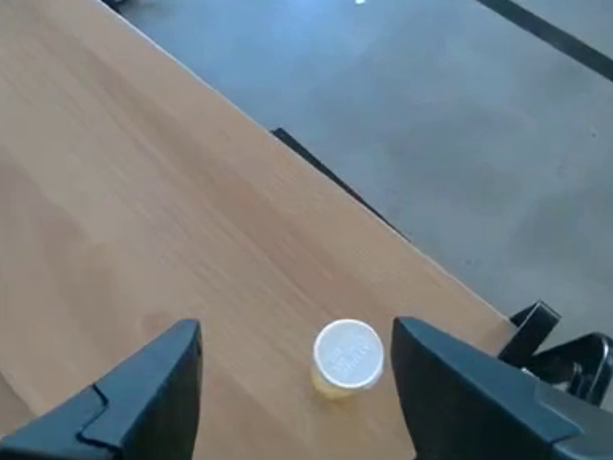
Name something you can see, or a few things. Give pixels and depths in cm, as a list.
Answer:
- small yellowish bottle [350, 358]: 19.5 cm

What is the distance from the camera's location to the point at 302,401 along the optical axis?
0.24 metres

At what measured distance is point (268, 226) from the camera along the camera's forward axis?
0.28 m

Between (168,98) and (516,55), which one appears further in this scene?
(516,55)

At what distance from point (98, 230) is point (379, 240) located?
15.2 centimetres

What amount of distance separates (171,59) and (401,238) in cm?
17.9

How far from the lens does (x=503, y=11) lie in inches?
68.20

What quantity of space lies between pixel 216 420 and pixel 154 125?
171 mm

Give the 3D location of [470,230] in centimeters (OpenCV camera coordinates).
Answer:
(42.3, 0.4, 140.2)

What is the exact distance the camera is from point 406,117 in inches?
60.88

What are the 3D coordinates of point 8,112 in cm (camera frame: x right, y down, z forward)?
(-17.9, -7.1, 29.6)

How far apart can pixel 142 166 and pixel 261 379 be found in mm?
137

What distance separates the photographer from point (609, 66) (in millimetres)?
1663

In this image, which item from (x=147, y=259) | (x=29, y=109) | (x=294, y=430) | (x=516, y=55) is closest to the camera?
(x=294, y=430)

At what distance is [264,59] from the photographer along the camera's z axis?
5.300 ft

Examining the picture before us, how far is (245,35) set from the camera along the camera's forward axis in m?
1.65

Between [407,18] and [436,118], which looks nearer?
[436,118]

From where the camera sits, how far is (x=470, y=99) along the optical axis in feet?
5.19
